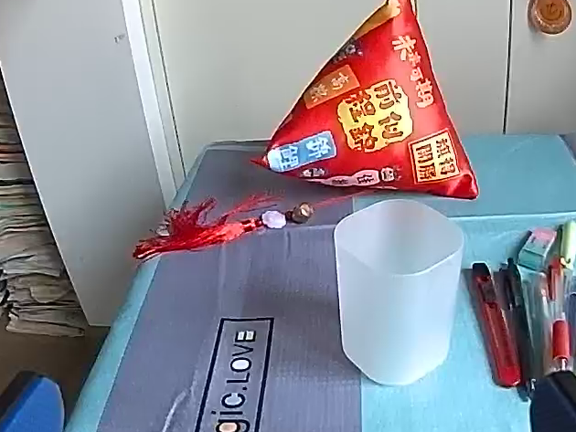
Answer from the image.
width of the frosted white plastic cup at (398, 291) (inches): 2.9
the frosted white plastic cup at (398, 291) max extent (inches): 4.6
farther from viewpoint the red pyramid-shaped pouch at (375, 118) vs the frosted white plastic cup at (398, 291): red pyramid-shaped pouch
straight-line distance the red tassel at (201, 225) to the red pyramid-shaped pouch at (375, 118) (inches): 7.2
